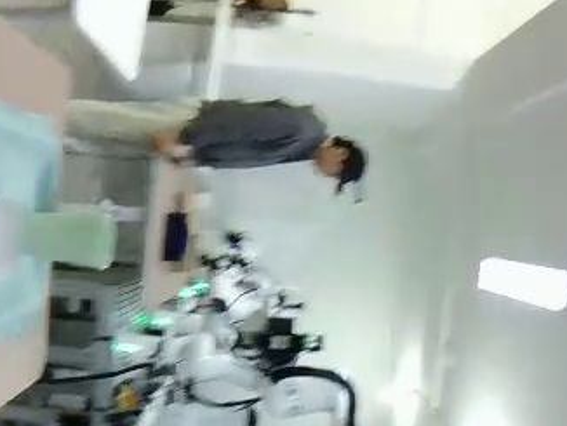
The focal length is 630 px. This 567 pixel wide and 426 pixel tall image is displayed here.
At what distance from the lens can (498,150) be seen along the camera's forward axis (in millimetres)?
3415

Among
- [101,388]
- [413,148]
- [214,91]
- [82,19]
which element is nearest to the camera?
[82,19]

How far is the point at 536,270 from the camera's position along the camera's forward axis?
272.9 centimetres

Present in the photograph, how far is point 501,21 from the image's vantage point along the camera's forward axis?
438.1 centimetres

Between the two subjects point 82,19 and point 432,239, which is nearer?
point 82,19

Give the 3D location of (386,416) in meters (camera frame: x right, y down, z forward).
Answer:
(0.860, 1.690, 5.024)

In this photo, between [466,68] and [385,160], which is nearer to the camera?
[466,68]

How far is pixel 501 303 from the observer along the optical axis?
3089 millimetres

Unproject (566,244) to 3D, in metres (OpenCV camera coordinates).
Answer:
(1.194, 0.109, 2.493)

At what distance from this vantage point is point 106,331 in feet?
7.891

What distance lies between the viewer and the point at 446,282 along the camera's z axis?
13.251 ft

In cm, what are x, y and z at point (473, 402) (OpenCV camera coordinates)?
(103.6, 101.8, 321.4)

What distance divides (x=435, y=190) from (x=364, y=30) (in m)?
1.290

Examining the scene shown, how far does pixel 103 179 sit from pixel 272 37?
1.517m

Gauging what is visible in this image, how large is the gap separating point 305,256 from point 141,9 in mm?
3763

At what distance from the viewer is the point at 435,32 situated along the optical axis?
4460 mm

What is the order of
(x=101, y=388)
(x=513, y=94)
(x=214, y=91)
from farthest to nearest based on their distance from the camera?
(x=214, y=91) > (x=513, y=94) > (x=101, y=388)

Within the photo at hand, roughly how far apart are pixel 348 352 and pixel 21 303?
4457 mm

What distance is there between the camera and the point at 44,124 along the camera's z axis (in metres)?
1.016

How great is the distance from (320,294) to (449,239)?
1.508 metres

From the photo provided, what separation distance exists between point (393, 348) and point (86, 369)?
320.7cm

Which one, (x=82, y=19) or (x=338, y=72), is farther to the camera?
(x=338, y=72)

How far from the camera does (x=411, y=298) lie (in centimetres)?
478.1
